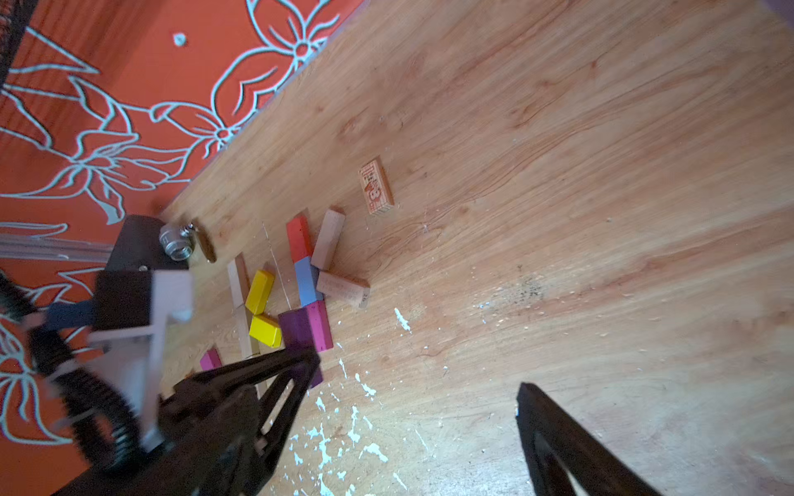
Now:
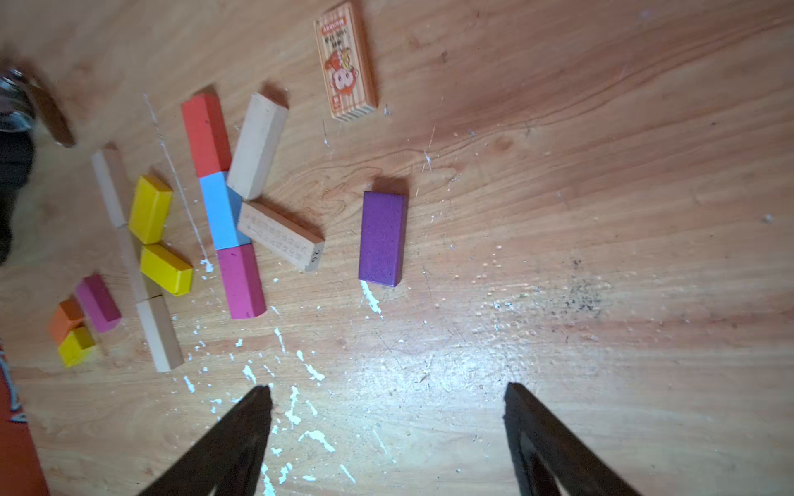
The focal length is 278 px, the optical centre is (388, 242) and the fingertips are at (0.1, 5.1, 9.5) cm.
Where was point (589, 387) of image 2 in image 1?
[553, 350]
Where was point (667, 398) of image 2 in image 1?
[603, 345]
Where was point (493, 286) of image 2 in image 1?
[476, 293]
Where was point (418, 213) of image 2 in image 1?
[424, 258]
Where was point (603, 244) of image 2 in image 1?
[531, 252]
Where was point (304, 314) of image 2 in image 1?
[359, 343]
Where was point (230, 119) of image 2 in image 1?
[313, 227]
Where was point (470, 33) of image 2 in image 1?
[436, 162]
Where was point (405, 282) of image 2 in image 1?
[422, 303]
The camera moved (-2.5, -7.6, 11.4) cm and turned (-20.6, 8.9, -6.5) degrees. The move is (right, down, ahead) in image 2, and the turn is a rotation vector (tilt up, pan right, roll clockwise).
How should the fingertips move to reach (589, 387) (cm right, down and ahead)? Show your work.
In image 1: (553, 350)
Lens distortion: small
Corrected for the turn = (553, 350) rotated by (20.6, -8.9, 6.5) degrees = (484, 254)
Shift in y = 254 - 387 = -133 px
Pixels from centre = 254 - 242 = 12 px
Depth = (focal length × move down - pixels from centre × move ahead) / shift = (278 × (-7.6) - 12 × 11.4) / (-133) = (-2112.8 - 136.8) / (-133) = -2249.6 / (-133) = 16.9 cm
Right of the camera ≈ 12.3 cm
Down from the camera ≈ 8.3 cm
From the fingertips = (right, down, depth) - fingertips = (12.3, 8.3, 16.9) - (0.1, 5.1, 9.5) = (12.2, 3.2, 7.4) cm
Between the fingers? no
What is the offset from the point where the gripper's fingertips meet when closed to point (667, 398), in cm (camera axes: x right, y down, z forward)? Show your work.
In image 1: (603, 345)
Lens distortion: small
Corrected for the turn = (603, 345) rotated by (20.6, -8.9, 6.5) degrees = (524, 254)
Shift in y = 254 - 398 = -144 px
Pixels from centre = 254 - 242 = 12 px
Depth = (focal length × move down - pixels from centre × move ahead) / shift = (278 × (-7.6) - 12 × 11.4) / (-144) = (-2112.8 - 136.8) / (-144) = -2249.6 / (-144) = 15.6 cm
Right of the camera ≈ 15.7 cm
Down from the camera ≈ 8.2 cm
From the fingertips = (right, down, depth) - fingertips = (15.7, 8.2, 15.6) - (0.1, 5.1, 9.5) = (15.6, 3.1, 6.1) cm
Between the fingers? no
